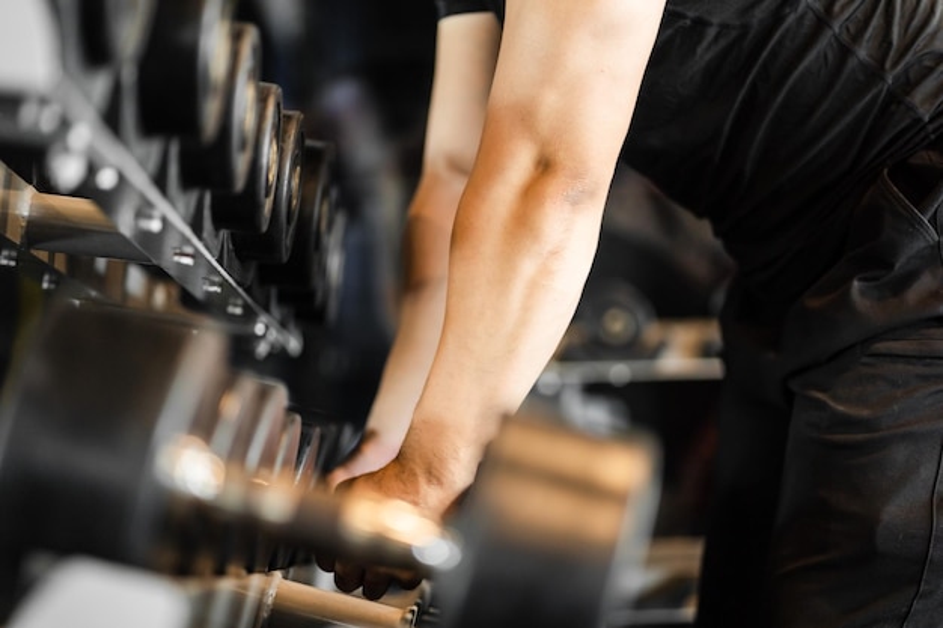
In real life, the dumbbell handle @ 308,512 is about 0.13 m long.
